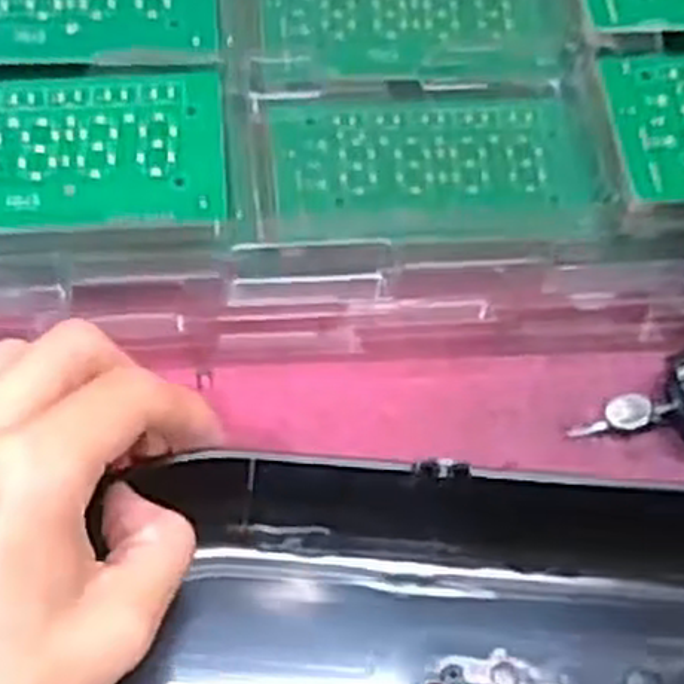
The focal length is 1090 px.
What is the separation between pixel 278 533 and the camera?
335mm

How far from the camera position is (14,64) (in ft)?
1.20

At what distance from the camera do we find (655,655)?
0.33 metres

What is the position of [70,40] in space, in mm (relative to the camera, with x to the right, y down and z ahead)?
(-94, -104, 374)

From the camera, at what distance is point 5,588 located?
0.767ft

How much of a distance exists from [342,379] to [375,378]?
0.036ft

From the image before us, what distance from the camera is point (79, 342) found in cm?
27.9

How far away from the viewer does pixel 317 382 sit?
368mm

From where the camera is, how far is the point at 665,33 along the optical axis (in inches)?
15.71

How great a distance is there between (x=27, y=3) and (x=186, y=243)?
0.370 ft

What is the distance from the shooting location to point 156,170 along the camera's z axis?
348 millimetres

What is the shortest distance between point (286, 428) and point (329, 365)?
0.03 metres

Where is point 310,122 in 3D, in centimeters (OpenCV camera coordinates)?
(-1.2, -7.5, 38.4)

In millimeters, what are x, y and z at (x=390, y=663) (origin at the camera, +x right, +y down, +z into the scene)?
(14, 95, 321)

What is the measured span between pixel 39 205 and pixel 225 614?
140 mm

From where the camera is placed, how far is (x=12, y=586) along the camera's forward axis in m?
0.23

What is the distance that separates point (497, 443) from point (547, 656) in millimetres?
70

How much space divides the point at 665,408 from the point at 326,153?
0.14 meters
